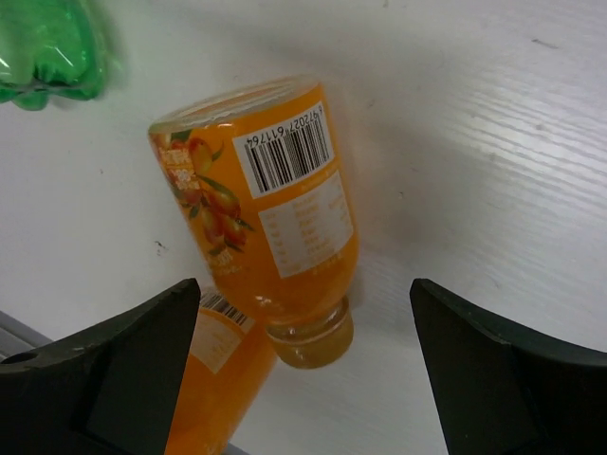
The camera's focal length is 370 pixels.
Operator: Tracing a straight line with your finger from the green bottle at (x=51, y=40) toward the orange bottle at (x=249, y=160), do you move right or left?
Robot: right
Operator: Drawing a vertical divider line midway between the orange bottle at (x=249, y=160) and the green bottle at (x=51, y=40), which side of it is the orange bottle at (x=249, y=160) on, right or left?
Robot: right
Operator: Viewed upside down, would the green bottle at (x=51, y=40) look higher in the photo than the orange bottle at (x=249, y=160)?
Robot: no
